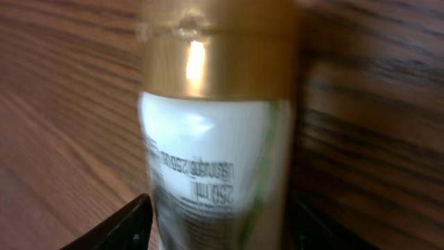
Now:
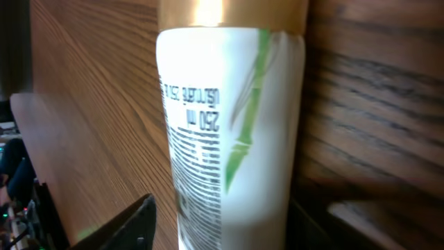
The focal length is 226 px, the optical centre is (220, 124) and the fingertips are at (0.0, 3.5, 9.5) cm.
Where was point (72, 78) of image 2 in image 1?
out of view
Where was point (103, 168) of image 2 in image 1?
[31, 215]
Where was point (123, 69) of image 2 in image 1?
[53, 103]
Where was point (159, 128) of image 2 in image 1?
[108, 166]
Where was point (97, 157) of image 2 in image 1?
[21, 203]
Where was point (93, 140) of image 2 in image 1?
[13, 184]
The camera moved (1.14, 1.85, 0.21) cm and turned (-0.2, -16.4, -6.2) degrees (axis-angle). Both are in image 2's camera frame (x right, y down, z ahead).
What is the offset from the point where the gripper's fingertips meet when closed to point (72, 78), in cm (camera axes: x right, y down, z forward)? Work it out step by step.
In image 1: out of view, so can't triangulate
Estimated depth ≈ 26.4 cm
Right of the camera = (x − centre x) × depth / focal length = (72 − 220) × 26.4 / 226 = -17.3 cm
Down from the camera = (y − centre y) × depth / focal length = (78 − 124) × 26.4 / 226 = -5.4 cm
Offset = (right, down, depth) − fingertips = (-17.3, -5.4, 26.4) − (0.0, 3.5, 9.5) = (-17.3, -8.9, 16.9) cm
Between the fingers? no
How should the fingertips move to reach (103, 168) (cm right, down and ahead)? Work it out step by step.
In image 1: (31, 215)
Lens distortion: small
Corrected for the turn = (31, 215) rotated by (0.2, 16.4, 6.2) degrees = (115, 185)
Shift in y = 185 − 168 = 17 px
Pixels from centre = 185 − 124 = 61 px
Depth = (focal length × move down − pixels from centre × move ahead) / shift = (226 × 1.85 − 61 × 0.21) / 17 = (418.1 − 12.81) / 17 = 405.29 / 17 = 23.8 cm
Right of the camera = (x − centre x) × depth / focal length = (103 − 220) × 23.8 / 226 = -12.3 cm
Down from the camera = (y − centre y) × depth / focal length = (168 − 124) × 23.8 / 226 = 4.6 cm
Offset = (right, down, depth) − fingertips = (-12.3, 4.6, 23.8) − (0.0, 3.5, 9.5) = (-12.3, 1.1, 14.3) cm
Between the fingers? no
